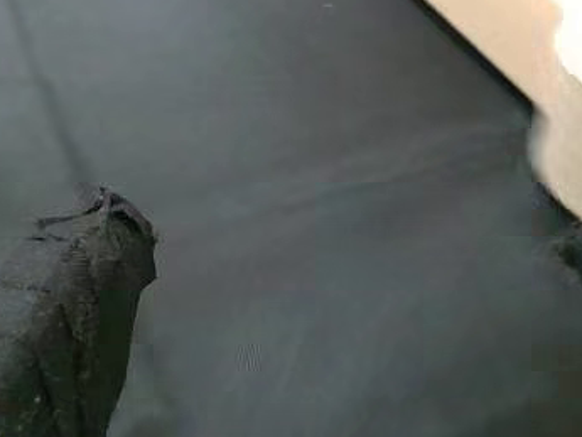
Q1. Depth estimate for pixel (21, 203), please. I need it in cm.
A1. 18.6 cm.

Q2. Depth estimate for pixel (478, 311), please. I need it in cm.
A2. 16.3 cm.

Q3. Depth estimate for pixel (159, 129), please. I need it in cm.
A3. 20.9 cm.

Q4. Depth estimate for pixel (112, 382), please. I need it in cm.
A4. 9.0 cm.

